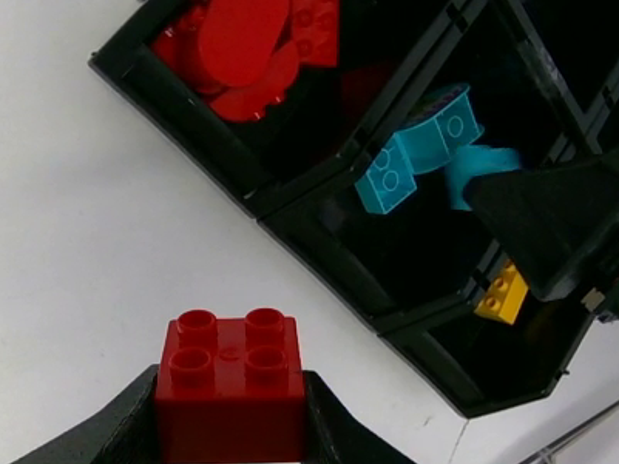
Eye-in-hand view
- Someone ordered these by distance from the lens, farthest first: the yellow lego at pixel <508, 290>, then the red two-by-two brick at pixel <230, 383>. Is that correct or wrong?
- correct
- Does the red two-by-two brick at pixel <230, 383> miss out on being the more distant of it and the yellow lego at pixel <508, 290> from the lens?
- yes
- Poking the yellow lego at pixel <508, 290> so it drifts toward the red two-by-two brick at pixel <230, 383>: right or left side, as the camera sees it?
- right
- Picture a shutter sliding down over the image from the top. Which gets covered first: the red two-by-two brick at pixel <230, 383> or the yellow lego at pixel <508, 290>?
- the yellow lego
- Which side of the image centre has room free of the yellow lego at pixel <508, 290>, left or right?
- left
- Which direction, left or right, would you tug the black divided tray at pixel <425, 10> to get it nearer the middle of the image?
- left
